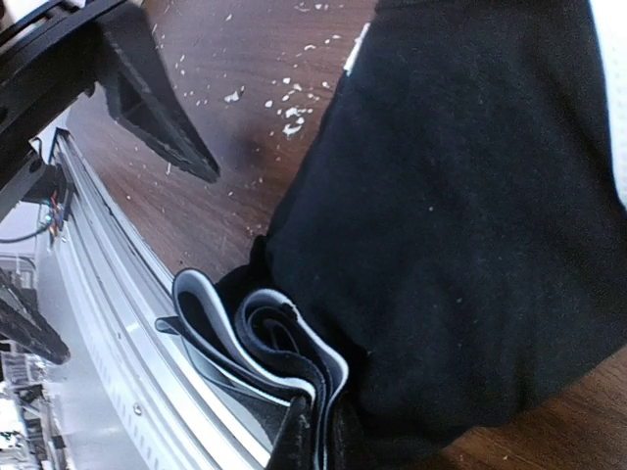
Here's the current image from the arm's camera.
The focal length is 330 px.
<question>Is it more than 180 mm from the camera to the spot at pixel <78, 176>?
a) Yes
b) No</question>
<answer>a</answer>
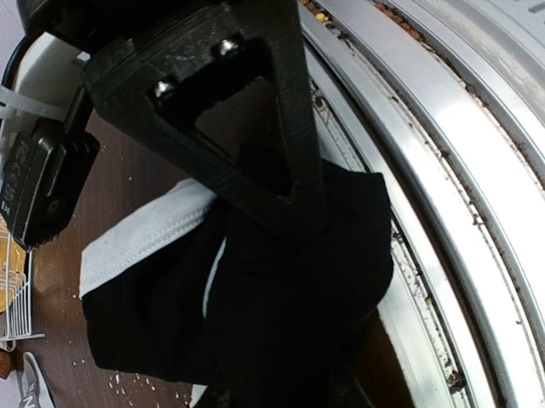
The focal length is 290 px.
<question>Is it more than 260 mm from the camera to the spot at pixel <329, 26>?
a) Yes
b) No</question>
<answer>b</answer>
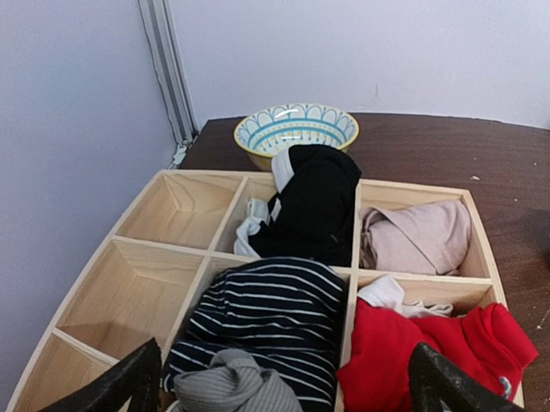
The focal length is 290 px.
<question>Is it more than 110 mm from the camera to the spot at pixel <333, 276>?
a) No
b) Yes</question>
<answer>b</answer>
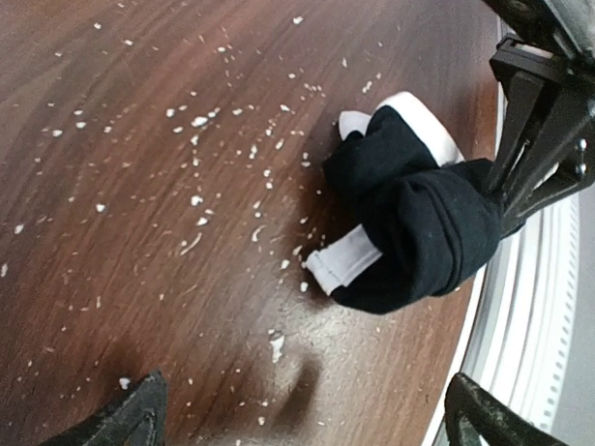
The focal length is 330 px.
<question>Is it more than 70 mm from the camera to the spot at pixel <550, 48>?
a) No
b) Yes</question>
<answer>b</answer>
